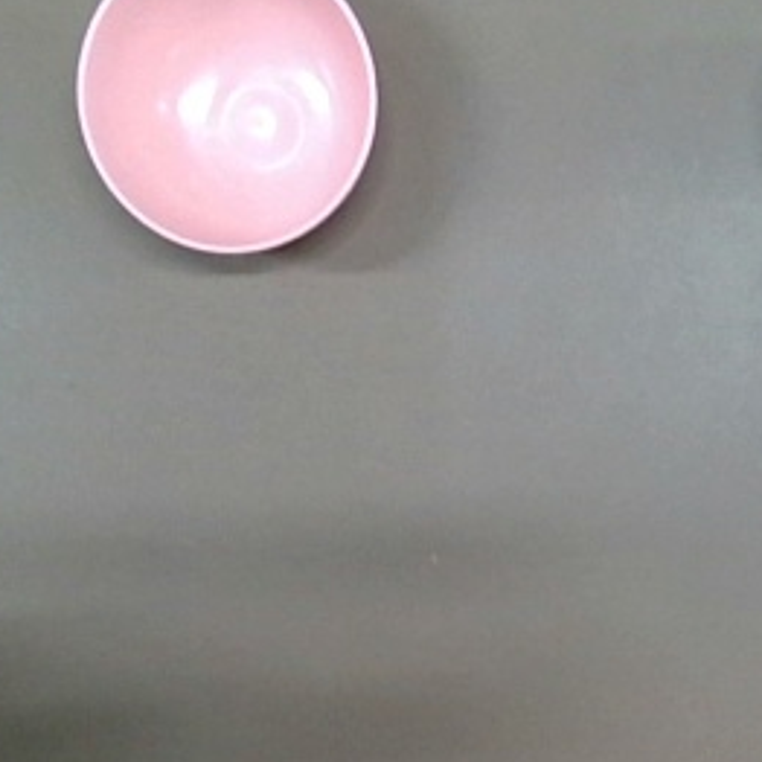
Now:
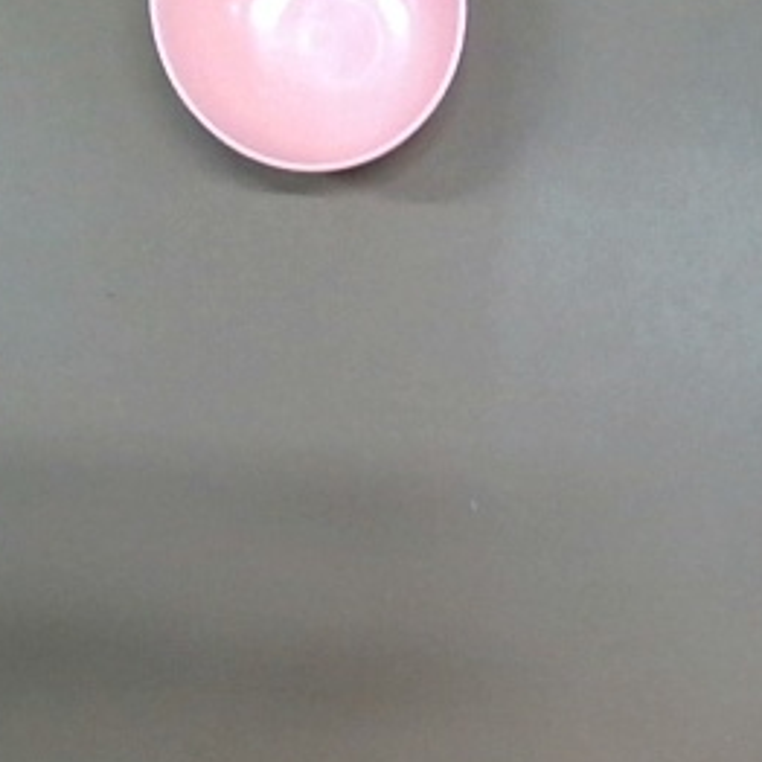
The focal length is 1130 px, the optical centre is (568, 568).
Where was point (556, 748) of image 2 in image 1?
out of view
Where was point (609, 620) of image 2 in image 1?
[577, 663]
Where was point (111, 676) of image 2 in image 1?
[100, 752]
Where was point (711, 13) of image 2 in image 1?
[621, 63]
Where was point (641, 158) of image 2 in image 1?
[566, 209]
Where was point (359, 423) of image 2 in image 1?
[316, 488]
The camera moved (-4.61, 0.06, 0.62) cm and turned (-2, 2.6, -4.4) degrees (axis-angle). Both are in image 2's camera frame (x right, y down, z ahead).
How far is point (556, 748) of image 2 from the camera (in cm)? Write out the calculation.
In image 1: out of view, so can't triangulate
Depth ≈ 59.0 cm
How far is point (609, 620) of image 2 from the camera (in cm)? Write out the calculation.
In image 1: (577, 663)
Lens distortion: small
With the camera's turn undone = (577, 663) rotated by (2, -2.6, 4.4) degrees = (520, 622)
Shift in x = 520 - 609 = -89 px
Pixels from centre = 520 - 568 = -48 px
Depth = (focal length × move right - pixels from centre × move ahead) / shift = (1130 × (-4.61) - (-48) × 0.62) / (-89) = (-5209.3 - (-29.76)) / (-89) = -5179.54 / (-89) = 58.2 cm
